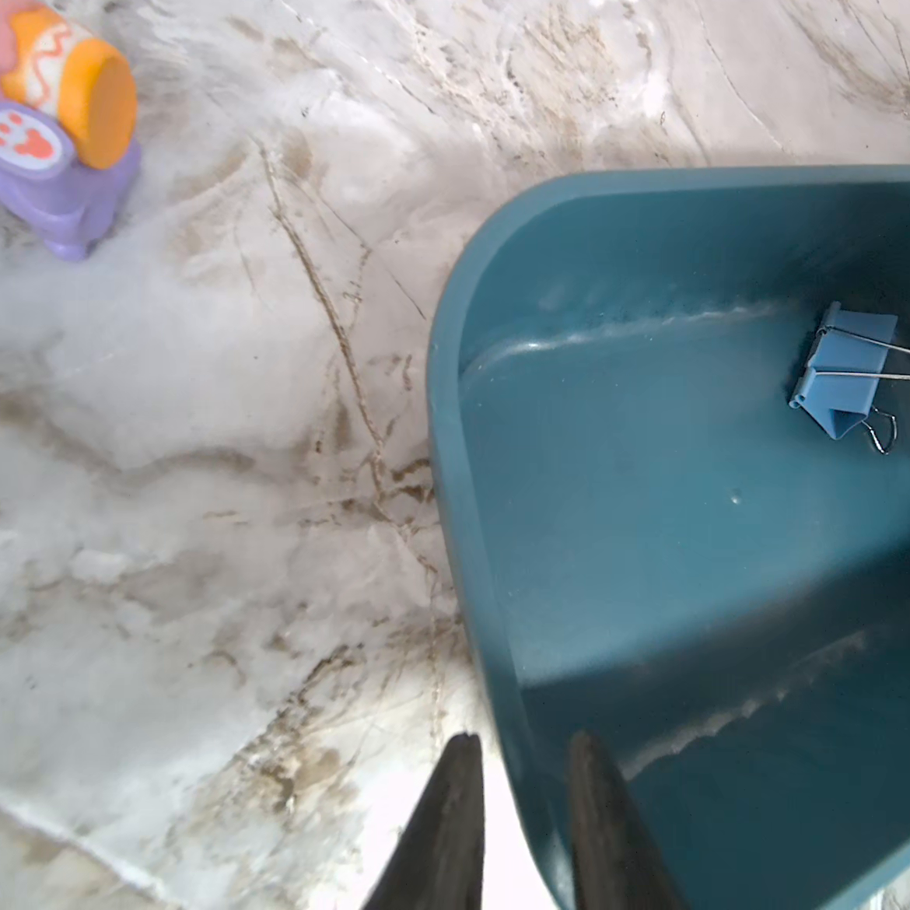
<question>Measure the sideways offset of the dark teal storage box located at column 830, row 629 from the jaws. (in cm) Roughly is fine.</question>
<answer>Should be 12 cm right.</answer>
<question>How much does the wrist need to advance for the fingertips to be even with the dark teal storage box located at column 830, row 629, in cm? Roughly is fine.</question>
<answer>9 cm more.</answer>
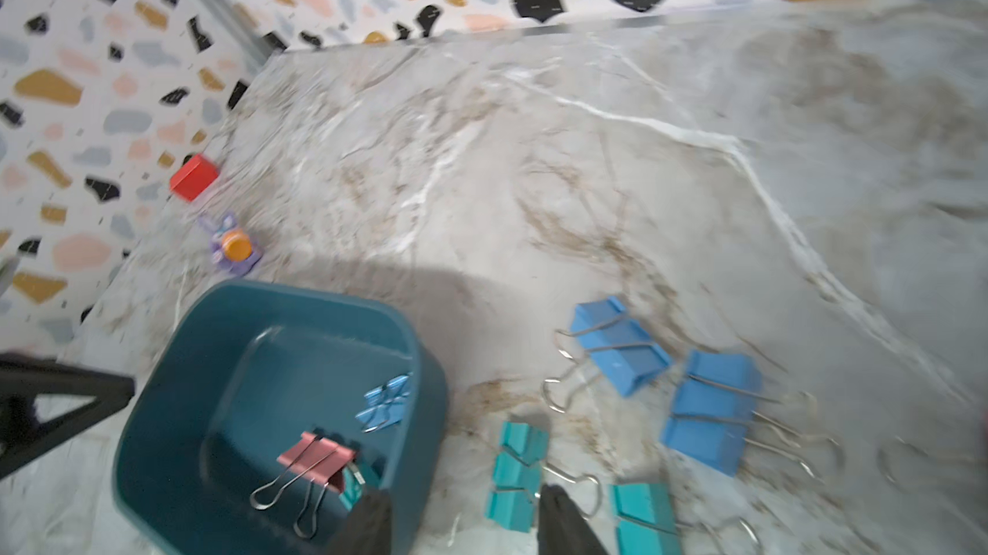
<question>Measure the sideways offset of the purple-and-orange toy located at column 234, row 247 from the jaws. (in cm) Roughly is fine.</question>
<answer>Should be 24 cm left.</answer>
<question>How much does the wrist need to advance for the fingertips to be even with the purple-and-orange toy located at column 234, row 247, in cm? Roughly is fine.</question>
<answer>31 cm more.</answer>
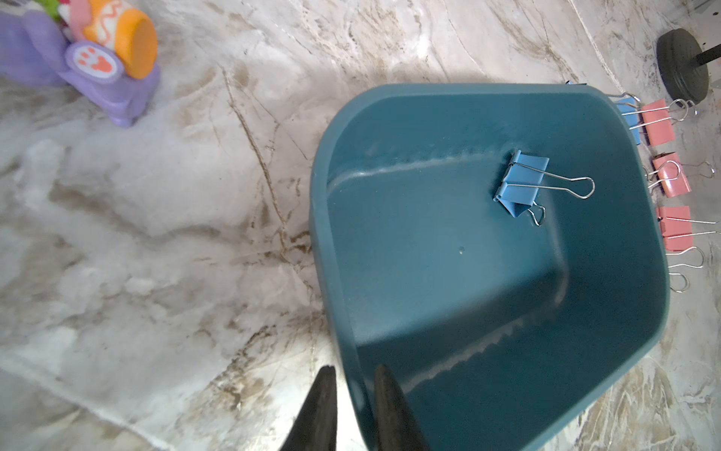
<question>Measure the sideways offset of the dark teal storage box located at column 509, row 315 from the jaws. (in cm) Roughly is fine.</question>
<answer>Should be 12 cm right.</answer>
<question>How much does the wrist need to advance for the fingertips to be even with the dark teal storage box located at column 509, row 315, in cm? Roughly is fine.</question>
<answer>9 cm more.</answer>
